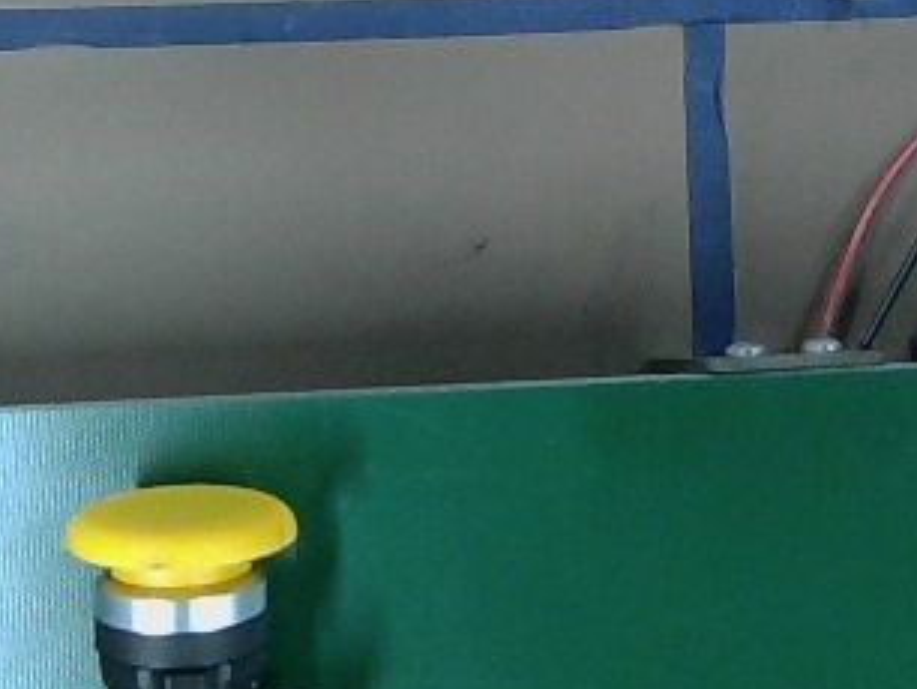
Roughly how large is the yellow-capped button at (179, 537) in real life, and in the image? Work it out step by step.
Real size ≈ 4.0 cm
Edge pixels: (67, 537), (295, 537)
Size in the image = 295 - 67 = 228 px
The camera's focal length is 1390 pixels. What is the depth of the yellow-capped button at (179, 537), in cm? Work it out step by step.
Depth = focal length × real size / size in the image = 1390 × 4.0 / 228 = 24.4 cm
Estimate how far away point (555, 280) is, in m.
0.333
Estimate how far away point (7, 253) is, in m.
0.337
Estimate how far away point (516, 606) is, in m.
0.256
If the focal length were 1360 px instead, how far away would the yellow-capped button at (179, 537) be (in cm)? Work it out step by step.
Depth = focal length × real size / size in the image = 1360 × 4.0 / 228 = 23.9 cm
